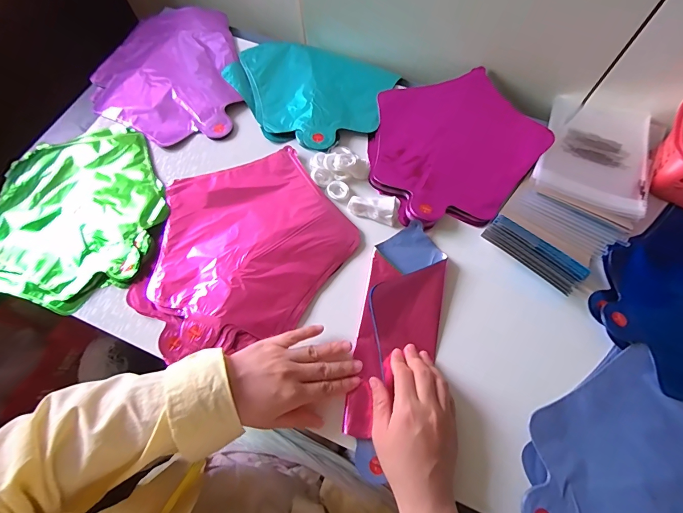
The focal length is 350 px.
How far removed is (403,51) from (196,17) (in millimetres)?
378

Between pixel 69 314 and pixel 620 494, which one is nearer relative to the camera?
pixel 620 494

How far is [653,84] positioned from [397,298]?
46.4cm

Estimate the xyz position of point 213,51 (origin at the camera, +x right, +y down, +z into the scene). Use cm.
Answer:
(-20.8, -33.3, 57.4)

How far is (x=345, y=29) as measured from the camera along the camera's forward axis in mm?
634

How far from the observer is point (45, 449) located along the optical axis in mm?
285

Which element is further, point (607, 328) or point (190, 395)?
point (607, 328)

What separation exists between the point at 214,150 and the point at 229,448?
426mm

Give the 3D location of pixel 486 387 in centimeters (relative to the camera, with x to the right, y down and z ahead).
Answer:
(15.7, 14.2, 38.2)

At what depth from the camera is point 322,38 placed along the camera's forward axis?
24.87 inches

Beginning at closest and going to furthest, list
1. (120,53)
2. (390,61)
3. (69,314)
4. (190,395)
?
(190,395) → (69,314) → (120,53) → (390,61)

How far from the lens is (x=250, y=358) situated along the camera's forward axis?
348 mm

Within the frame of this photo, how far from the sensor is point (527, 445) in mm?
351

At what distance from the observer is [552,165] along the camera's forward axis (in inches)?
18.04

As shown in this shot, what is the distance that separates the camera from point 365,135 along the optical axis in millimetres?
507

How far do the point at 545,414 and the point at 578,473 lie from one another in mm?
56

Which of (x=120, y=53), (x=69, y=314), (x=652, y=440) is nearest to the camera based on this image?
(x=652, y=440)

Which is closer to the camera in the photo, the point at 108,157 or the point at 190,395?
the point at 190,395

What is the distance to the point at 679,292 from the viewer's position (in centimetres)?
41.3

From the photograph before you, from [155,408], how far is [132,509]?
0.106 meters

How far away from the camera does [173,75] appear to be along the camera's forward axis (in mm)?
547

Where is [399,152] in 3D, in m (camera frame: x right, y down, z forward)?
(0.079, -0.140, 0.479)

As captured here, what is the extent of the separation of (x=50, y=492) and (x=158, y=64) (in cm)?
57.3
